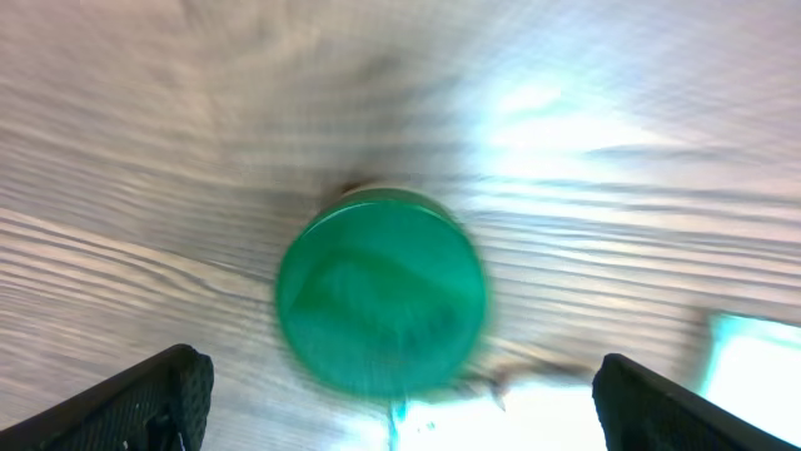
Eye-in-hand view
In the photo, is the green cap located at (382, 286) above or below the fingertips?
above
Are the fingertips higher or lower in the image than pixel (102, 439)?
higher
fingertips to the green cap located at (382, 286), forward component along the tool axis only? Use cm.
around 2.5 centimetres
